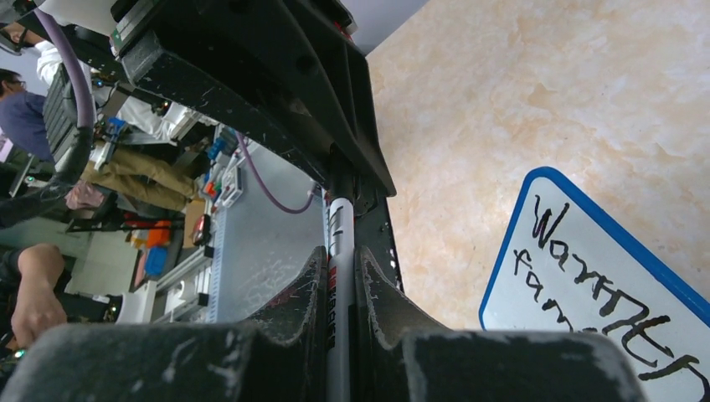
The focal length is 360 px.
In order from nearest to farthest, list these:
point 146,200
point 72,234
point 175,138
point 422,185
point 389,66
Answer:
1. point 422,185
2. point 389,66
3. point 175,138
4. point 146,200
5. point 72,234

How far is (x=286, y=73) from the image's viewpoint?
0.140 meters

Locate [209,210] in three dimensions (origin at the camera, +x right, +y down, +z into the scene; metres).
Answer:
(-0.388, 0.018, 0.965)

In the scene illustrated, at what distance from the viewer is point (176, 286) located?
0.946 metres

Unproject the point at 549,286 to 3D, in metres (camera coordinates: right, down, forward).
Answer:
(0.129, 0.055, 0.238)

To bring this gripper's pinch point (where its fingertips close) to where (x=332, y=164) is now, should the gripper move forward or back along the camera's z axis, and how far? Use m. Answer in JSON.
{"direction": "forward", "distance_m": 0.025}

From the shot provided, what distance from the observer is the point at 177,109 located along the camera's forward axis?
4.299 ft

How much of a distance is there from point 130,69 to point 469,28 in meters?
0.542

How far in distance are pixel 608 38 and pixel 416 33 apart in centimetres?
31.9

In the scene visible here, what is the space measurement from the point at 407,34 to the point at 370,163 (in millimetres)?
574

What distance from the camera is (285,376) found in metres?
0.043

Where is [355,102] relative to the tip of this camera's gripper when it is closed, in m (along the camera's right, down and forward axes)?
(0.004, -0.074, 0.044)

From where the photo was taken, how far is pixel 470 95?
50.6 centimetres

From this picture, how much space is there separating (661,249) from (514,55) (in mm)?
295

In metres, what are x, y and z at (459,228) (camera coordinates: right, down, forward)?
(0.128, 0.030, 0.445)

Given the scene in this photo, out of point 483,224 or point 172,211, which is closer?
point 483,224

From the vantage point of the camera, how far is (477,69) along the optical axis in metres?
0.512

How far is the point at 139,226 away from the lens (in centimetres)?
302.6

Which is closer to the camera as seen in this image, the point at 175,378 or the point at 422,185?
the point at 175,378

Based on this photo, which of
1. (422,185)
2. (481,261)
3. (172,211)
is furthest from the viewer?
(172,211)

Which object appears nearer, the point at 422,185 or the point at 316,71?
the point at 316,71

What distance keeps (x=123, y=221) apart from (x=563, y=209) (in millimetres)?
3528

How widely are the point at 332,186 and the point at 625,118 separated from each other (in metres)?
0.349

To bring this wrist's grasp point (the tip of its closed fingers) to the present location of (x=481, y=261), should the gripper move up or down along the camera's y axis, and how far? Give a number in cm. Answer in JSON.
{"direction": "down", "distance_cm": 4.5}

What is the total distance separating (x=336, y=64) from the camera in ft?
0.574

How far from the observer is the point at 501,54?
49.1 cm

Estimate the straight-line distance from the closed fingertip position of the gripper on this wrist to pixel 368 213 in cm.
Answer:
41.4
